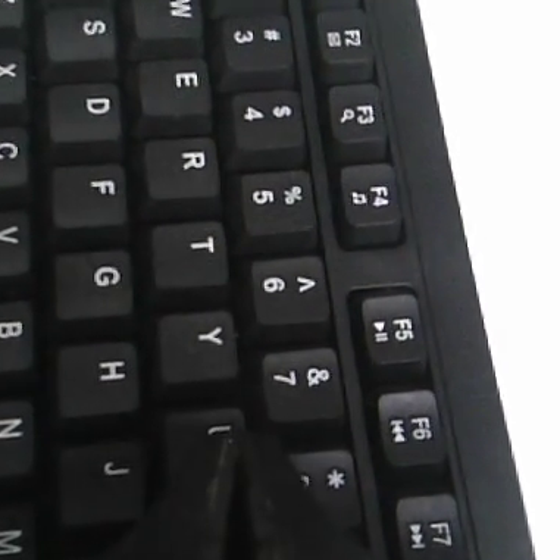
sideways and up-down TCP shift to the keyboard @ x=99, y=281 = 2.6 centimeters left; 3.2 centimeters up
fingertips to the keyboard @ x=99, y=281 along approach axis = 3.4 centimeters
